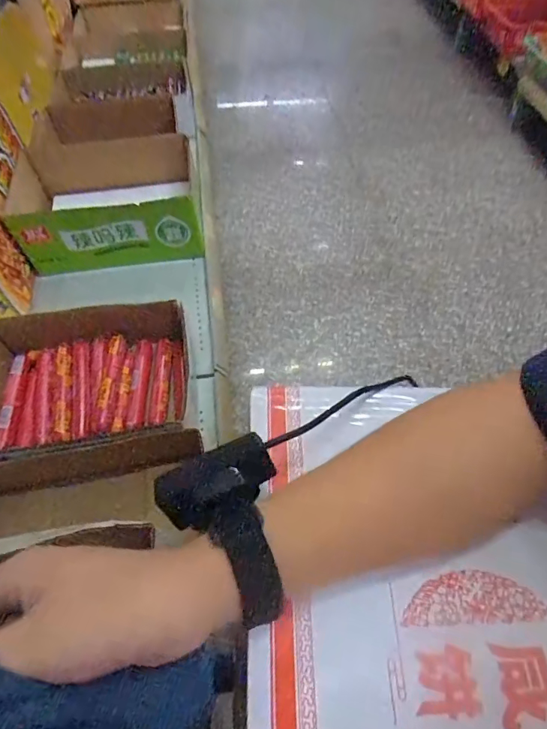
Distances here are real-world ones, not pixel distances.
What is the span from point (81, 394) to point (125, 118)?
3.006 feet

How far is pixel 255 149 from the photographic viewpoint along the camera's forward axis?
142.9 cm

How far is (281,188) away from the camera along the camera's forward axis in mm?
1406

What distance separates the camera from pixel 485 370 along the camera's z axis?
975 mm

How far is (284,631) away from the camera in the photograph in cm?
25.5

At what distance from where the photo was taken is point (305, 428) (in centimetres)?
29.2

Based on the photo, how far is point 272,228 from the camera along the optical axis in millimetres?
1280

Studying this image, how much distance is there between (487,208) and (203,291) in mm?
886

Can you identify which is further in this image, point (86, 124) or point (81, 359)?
point (86, 124)

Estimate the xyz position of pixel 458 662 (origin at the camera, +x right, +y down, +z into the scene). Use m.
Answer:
(0.112, 0.180, 0.256)

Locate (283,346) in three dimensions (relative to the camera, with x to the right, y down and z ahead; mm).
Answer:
(25, -43, 1044)

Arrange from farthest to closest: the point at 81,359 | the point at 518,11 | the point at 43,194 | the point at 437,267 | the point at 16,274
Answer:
the point at 518,11
the point at 437,267
the point at 43,194
the point at 16,274
the point at 81,359

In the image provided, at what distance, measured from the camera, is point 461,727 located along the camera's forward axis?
238mm

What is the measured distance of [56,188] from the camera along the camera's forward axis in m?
1.048

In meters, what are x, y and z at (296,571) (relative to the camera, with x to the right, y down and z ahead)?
(0.014, 0.119, 0.249)

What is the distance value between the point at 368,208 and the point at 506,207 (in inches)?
15.76

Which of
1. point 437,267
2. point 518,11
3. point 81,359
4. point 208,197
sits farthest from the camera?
point 518,11

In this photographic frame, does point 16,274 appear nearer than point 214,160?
Yes

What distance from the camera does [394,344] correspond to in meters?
1.036

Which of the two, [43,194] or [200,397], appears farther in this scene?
[43,194]

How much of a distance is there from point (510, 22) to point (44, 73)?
4.882 feet

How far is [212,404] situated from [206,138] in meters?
0.946

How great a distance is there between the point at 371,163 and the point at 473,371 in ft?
2.560
